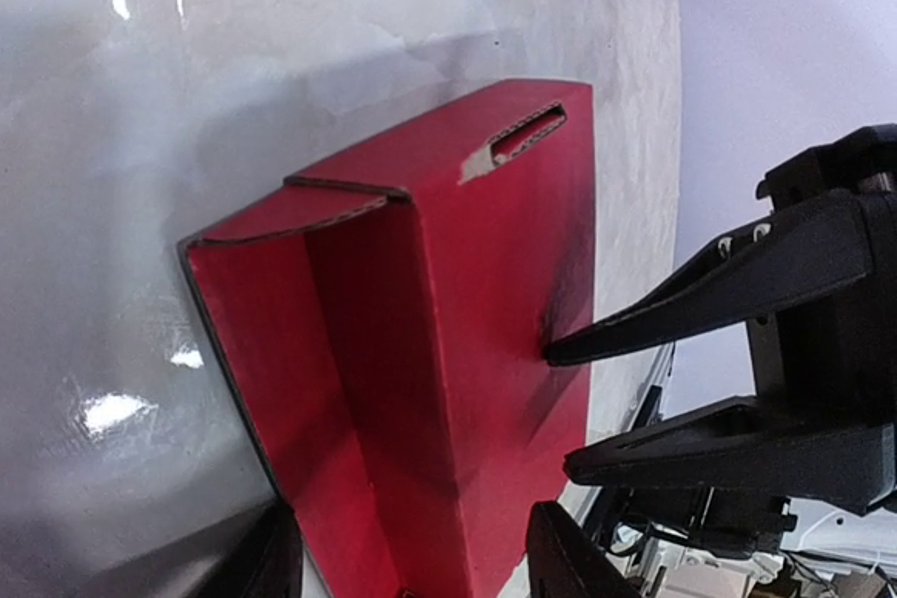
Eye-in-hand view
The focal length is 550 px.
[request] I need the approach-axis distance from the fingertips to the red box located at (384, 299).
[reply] About 0.9cm.
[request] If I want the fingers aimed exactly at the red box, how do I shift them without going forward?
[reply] Left by 0.4cm, up by 4.5cm.
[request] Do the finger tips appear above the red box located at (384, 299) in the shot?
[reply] No.
